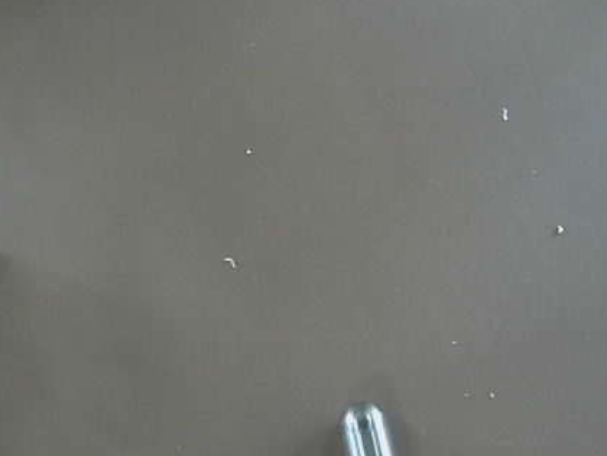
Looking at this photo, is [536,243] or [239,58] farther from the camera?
[239,58]

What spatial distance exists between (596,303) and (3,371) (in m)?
0.31

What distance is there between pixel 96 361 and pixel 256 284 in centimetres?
9.0

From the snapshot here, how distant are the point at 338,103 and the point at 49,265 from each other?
0.18m

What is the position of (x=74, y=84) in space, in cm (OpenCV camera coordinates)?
(-13.2, -8.3, 38.3)

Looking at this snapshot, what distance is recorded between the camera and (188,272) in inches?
13.98

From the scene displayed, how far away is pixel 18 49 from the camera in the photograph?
1.275ft

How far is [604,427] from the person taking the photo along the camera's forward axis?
33.8cm

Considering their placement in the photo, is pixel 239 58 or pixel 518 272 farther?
pixel 239 58

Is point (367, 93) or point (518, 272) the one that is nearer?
point (518, 272)

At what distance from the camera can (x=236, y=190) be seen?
36.8 centimetres

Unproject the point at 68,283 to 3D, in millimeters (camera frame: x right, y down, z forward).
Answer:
(-124, 29, 353)

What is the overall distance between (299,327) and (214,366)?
48 millimetres

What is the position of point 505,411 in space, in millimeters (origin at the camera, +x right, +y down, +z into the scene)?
(100, 91, 339)

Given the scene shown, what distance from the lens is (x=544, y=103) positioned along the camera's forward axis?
1.264 feet

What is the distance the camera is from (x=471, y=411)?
339mm

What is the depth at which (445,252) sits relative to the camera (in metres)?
0.36

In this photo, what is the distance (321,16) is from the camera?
398 mm

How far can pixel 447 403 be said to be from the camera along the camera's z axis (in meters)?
0.34

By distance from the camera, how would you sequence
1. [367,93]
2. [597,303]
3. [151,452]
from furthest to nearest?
[367,93] → [597,303] → [151,452]

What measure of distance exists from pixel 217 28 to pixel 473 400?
0.25 meters

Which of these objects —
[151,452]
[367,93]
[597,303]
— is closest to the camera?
[151,452]

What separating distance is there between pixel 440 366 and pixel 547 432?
0.196 ft
